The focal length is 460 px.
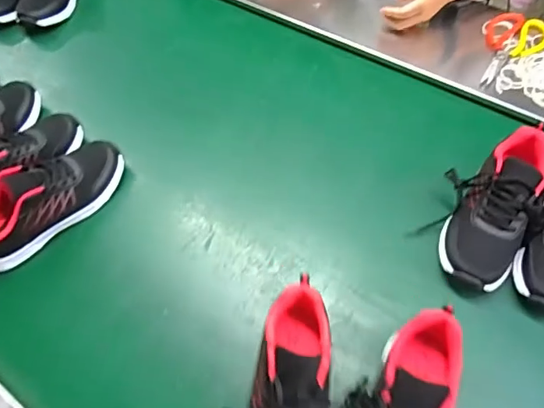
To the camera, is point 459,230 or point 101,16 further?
point 101,16

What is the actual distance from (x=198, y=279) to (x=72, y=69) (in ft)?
1.823

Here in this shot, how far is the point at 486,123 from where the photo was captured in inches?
28.67

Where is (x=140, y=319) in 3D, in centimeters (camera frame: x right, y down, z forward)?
(-18.4, 16.2, 64.0)

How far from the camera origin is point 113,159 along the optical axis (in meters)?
0.728

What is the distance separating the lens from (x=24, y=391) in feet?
1.910

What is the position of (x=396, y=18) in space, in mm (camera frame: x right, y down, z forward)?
(224, -335, 816)

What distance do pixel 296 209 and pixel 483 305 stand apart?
296 millimetres

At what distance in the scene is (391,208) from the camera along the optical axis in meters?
0.709

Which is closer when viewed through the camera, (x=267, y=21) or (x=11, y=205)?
(x=11, y=205)

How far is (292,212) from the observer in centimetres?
72.1

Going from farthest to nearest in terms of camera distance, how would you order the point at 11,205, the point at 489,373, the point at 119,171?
the point at 119,171 > the point at 11,205 > the point at 489,373

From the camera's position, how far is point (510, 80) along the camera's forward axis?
77.8 cm

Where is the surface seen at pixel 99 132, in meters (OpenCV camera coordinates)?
(-0.300, -0.124, 0.793)

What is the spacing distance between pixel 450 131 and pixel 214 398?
1.790ft

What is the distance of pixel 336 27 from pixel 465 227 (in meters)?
0.720

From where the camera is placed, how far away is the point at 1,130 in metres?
0.775

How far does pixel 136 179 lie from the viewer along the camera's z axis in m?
0.745

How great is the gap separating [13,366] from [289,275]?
0.382 metres

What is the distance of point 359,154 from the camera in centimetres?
77.5

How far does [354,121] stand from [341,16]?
0.457 m

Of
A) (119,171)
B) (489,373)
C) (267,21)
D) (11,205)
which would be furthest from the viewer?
(267,21)

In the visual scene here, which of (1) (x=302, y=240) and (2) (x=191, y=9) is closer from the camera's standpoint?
(1) (x=302, y=240)
